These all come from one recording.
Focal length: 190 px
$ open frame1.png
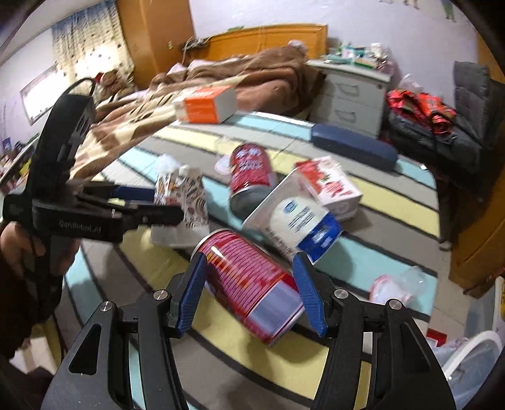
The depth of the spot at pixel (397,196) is 20 cm.
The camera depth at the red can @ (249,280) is 11 cm.
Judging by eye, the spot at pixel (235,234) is 14 cm from the camera.
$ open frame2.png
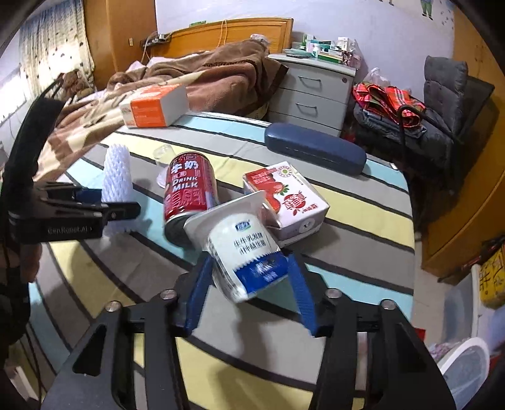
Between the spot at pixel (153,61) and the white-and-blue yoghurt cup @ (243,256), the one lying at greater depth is the spot at pixel (153,61).
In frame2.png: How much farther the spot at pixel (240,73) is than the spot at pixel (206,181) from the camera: 49 cm.
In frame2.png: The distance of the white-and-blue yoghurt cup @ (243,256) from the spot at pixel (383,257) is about 14 cm.
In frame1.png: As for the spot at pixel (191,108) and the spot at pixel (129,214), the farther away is the spot at pixel (191,108).
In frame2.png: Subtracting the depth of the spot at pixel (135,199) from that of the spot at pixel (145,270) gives -6 cm.
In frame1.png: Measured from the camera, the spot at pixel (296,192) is 14 cm away.
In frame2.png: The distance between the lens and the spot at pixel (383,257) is 15 cm.
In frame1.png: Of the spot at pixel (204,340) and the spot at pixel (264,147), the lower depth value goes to the spot at pixel (204,340).
